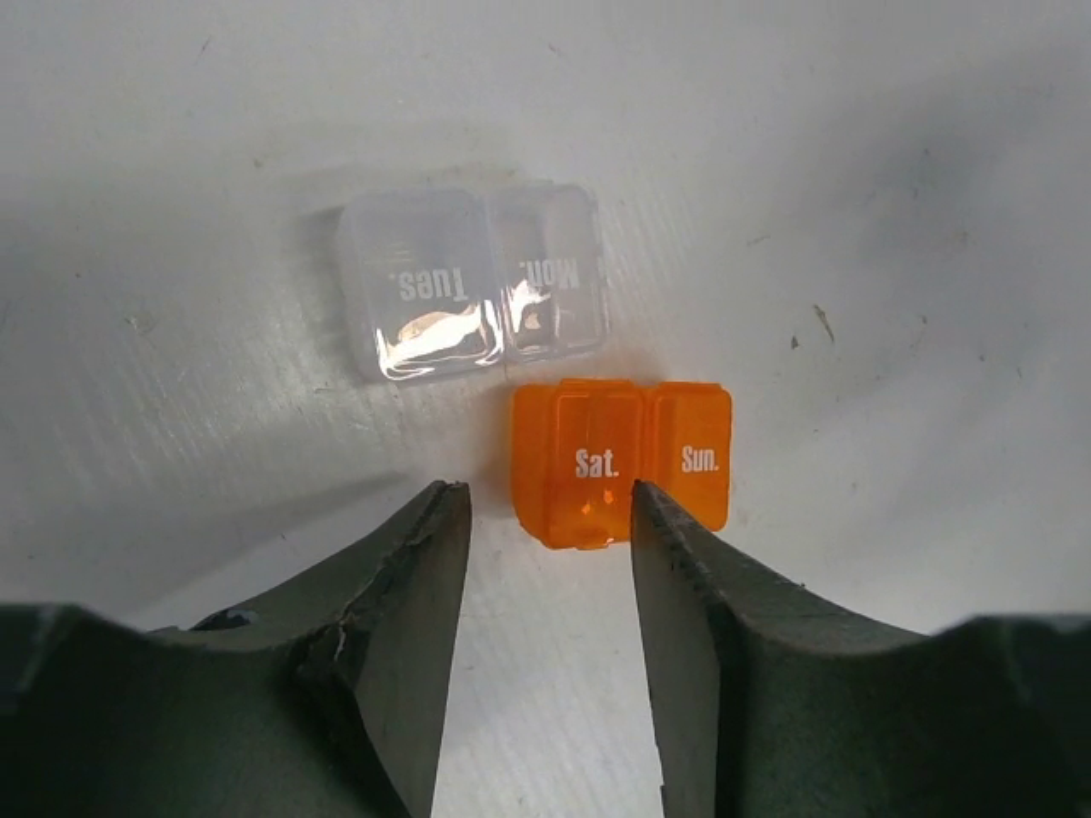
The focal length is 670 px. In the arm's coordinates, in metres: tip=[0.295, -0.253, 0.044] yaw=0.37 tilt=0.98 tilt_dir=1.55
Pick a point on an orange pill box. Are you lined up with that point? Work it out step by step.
Orange pill box: at (623, 460)
Spot straight below the gripper: (528, 492)
Error right in the picture ≈ 0.022 m
Error up in the picture ≈ 0.007 m
Picture right, in the arm's axes = (cos(yaw), sin(yaw)) = (cos(0.37), sin(0.37)) = (0.932, 0.362)
Picture up, in the arm's axes = (-sin(yaw), cos(yaw)) = (-0.362, 0.932)
Move = error right × picture right + error up × picture up = 0.022 × (0.932, 0.362) + 0.007 × (-0.362, 0.932) = (0.018, 0.014) m
Goal = tip + move = (0.295, -0.253) + (0.018, 0.014) = (0.313, -0.239) m
Length of the move = √(0.018² + 0.014²) = 0.023 m
Lined up (within 0.02 m)? 0.023 ≥ 0.02, so no
